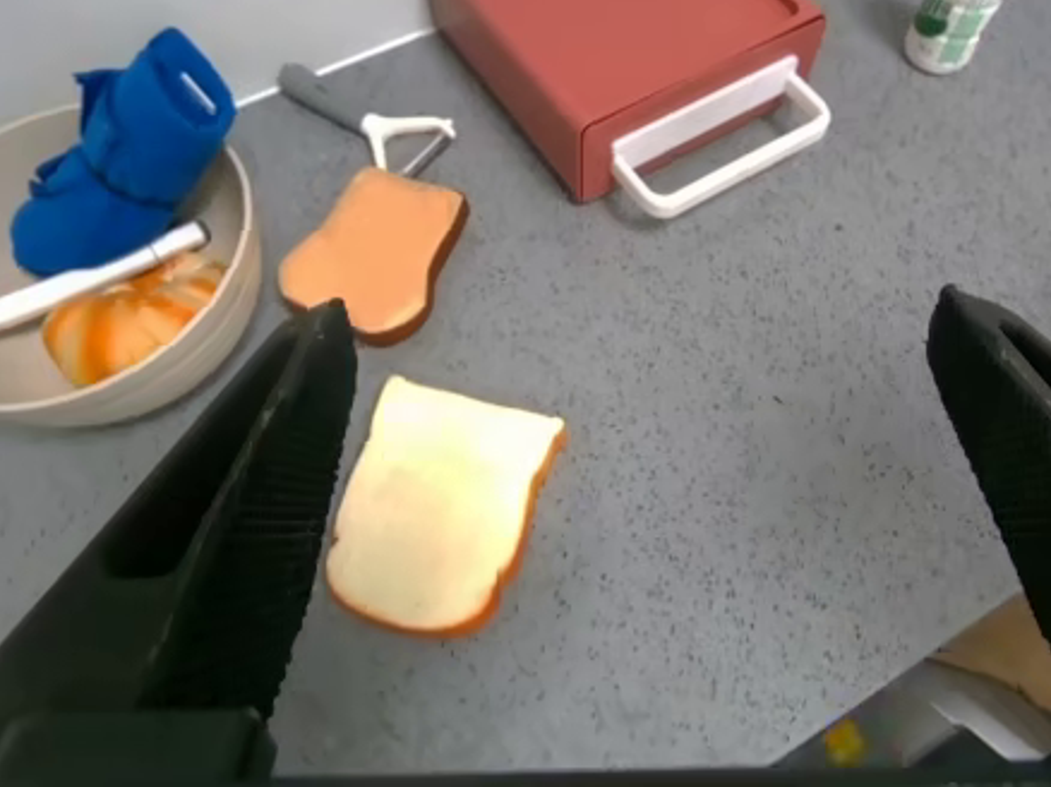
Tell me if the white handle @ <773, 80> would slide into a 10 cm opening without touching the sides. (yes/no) yes
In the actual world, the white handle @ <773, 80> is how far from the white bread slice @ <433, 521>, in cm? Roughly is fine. about 37 cm
